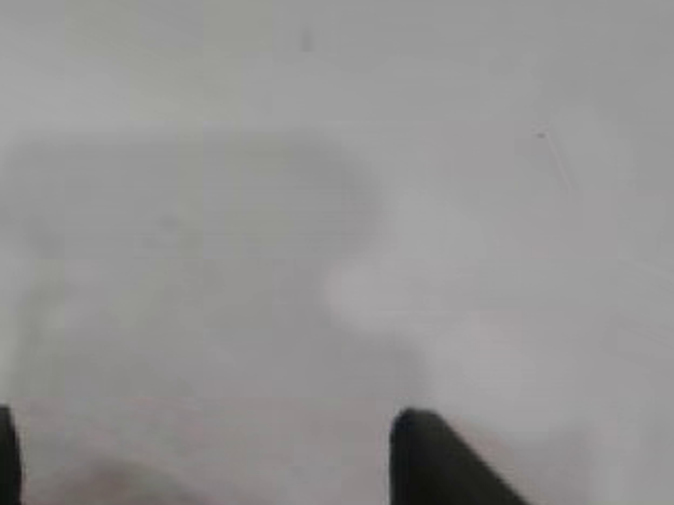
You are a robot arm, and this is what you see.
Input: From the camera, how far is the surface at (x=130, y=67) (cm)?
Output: 23.3
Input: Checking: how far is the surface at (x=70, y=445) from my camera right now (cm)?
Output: 22.7
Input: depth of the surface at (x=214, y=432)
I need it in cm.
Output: 23.0
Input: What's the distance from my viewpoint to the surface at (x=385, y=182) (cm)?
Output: 23.8
